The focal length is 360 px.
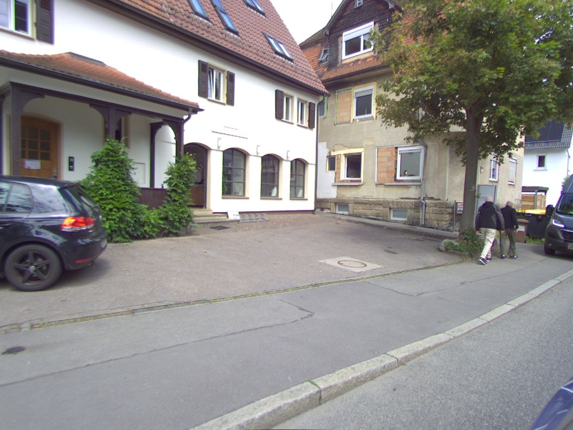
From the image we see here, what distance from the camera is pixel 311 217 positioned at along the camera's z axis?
607 inches

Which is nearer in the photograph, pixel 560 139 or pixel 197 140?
pixel 197 140

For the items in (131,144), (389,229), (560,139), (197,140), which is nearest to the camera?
(131,144)

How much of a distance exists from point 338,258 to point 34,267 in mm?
5937

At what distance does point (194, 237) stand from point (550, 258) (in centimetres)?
1009

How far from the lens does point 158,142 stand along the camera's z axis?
1080 cm

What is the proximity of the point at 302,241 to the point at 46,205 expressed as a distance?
6.55 meters

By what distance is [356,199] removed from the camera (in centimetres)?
1930

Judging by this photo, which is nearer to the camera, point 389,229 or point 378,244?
point 378,244

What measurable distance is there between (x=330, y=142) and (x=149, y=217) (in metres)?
13.8

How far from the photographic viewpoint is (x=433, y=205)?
16.3 meters

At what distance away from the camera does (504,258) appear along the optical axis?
9.74 metres

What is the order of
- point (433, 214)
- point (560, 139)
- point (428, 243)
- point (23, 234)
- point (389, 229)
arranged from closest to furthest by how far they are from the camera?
1. point (23, 234)
2. point (428, 243)
3. point (389, 229)
4. point (433, 214)
5. point (560, 139)

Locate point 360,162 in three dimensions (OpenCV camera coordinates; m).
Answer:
(4.47, -3.08, 21.52)

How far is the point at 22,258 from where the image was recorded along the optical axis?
4.72 metres

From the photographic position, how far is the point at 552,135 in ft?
114

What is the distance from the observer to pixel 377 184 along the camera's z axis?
18.4 metres

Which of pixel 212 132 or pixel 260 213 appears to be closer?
pixel 212 132

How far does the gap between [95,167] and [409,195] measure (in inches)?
542

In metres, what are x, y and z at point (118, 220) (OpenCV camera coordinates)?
(-3.82, 0.12, 8.08)

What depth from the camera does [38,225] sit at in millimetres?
4736

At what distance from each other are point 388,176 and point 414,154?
3.59 m

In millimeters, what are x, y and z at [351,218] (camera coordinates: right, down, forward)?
(3209, 139, 17557)
